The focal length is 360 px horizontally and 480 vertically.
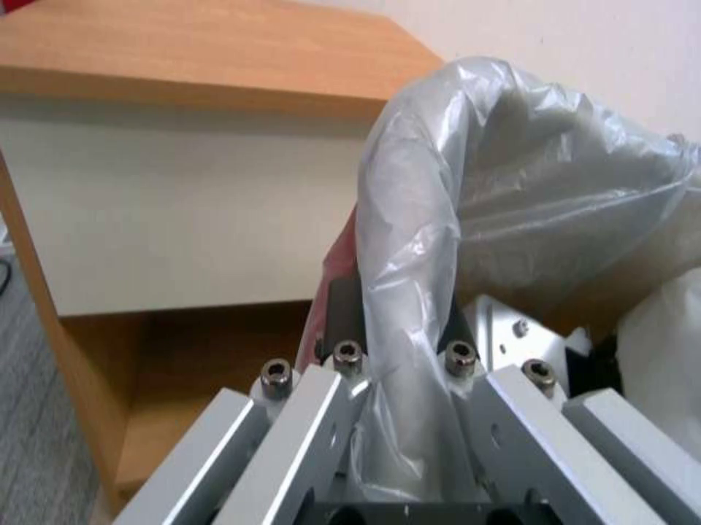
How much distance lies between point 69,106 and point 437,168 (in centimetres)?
25.4

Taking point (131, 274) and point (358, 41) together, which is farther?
point (358, 41)

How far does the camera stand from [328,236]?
332 millimetres

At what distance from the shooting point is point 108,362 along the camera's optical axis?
0.41 meters

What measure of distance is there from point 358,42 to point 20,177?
0.31 meters

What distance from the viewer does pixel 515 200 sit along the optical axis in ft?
0.43

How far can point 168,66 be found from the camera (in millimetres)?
251

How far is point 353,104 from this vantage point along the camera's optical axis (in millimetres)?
269

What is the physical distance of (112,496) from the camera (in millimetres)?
428

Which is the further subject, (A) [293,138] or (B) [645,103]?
(B) [645,103]

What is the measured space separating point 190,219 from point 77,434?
1.367 feet

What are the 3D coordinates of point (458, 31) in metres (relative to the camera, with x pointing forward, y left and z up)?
(0.633, -0.195, 0.307)

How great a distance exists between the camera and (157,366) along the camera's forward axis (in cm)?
53.4

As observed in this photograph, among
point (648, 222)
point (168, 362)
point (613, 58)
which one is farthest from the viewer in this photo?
point (613, 58)

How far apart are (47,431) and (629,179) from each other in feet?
2.31

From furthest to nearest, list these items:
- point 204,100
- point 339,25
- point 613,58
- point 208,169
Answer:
point 613,58, point 339,25, point 208,169, point 204,100

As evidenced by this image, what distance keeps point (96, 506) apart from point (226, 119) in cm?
45.5

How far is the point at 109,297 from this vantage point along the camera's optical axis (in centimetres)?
31.0

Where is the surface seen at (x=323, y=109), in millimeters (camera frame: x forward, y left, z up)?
(266, 20, 85)

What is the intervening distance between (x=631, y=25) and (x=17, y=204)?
0.98 m

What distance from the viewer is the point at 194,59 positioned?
0.895ft

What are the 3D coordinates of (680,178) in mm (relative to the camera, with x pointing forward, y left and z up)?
(123, -115, 22)

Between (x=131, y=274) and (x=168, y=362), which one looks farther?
(x=168, y=362)
